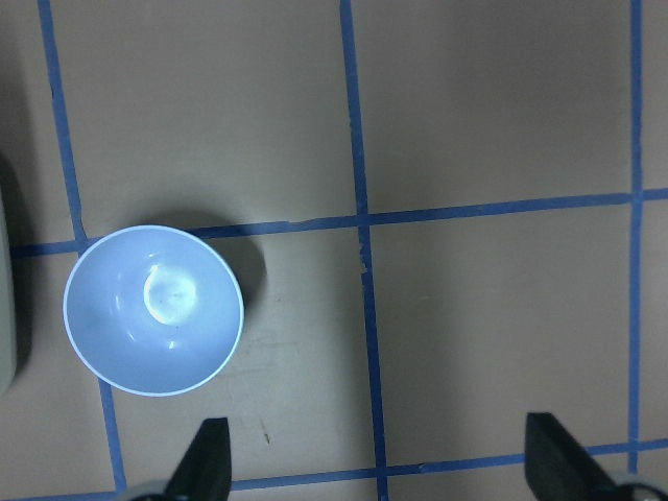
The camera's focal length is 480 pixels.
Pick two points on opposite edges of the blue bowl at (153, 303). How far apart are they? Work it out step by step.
Real size ≈ 13.8 cm
Edge pixels: (72, 270), (233, 350)
Size in the image = sqrt((233 - 72)^2 + (350 - 270)^2) = 180 px
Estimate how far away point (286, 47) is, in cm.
39.7
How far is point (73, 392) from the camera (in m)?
0.439
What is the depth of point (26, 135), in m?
0.401
